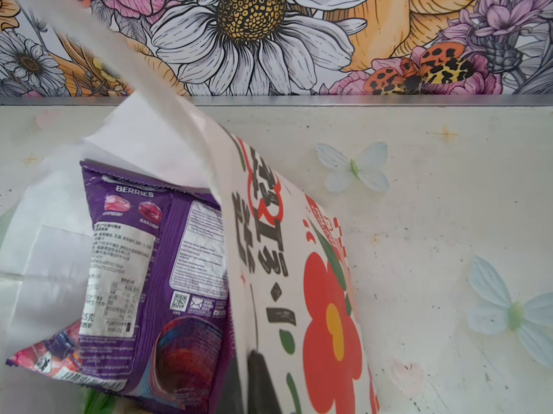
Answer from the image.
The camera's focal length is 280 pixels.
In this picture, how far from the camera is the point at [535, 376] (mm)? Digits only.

319

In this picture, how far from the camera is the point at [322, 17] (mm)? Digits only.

407

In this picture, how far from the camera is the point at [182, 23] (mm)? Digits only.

420

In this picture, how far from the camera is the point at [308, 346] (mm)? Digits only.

138

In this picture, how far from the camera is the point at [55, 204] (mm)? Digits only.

181

